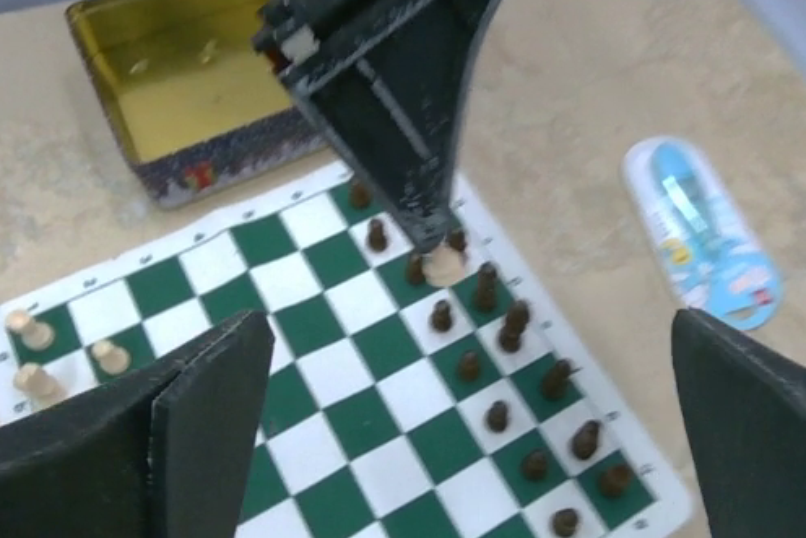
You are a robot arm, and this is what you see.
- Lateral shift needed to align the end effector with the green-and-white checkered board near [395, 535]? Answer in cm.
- Left by 5cm
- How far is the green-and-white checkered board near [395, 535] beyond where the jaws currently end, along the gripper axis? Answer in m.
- Roughly 0.04m
